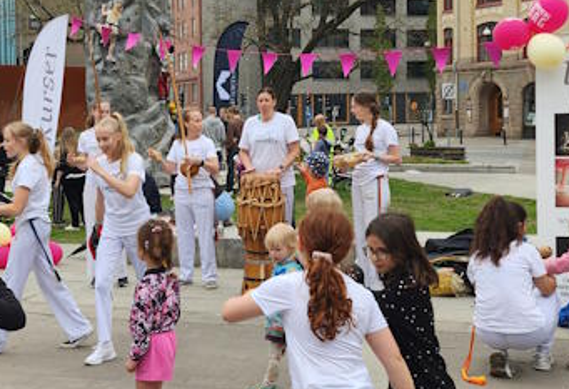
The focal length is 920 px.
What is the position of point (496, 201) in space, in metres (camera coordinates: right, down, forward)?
(1.46, 0.04, 6.53)

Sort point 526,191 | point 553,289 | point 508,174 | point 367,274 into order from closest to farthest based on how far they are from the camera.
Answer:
point 553,289
point 367,274
point 526,191
point 508,174

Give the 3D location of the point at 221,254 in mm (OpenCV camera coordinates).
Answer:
(-808, 754, 11630)

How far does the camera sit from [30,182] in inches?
290

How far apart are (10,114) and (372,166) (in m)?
35.3

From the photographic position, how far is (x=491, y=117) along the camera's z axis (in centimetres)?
5732

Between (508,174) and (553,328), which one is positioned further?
(508,174)

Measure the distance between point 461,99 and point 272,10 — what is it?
30139mm

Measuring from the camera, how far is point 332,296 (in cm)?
354

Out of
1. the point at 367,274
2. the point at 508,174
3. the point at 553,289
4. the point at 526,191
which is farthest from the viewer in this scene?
the point at 508,174

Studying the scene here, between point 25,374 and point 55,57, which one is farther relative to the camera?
point 55,57

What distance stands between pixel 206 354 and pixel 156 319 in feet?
8.95

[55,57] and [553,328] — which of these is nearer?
[553,328]

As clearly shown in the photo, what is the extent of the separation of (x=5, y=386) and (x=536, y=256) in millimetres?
3967

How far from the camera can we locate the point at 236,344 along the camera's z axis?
8045 millimetres

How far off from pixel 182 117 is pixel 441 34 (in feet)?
170

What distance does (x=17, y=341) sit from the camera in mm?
8224

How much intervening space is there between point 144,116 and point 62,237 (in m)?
4.72

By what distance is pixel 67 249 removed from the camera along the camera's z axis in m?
13.0

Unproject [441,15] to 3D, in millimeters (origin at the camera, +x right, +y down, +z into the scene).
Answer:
(9836, -11301, 59034)

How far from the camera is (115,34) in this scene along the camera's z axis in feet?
58.2

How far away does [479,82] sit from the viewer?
5549cm

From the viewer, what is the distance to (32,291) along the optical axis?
1027 cm
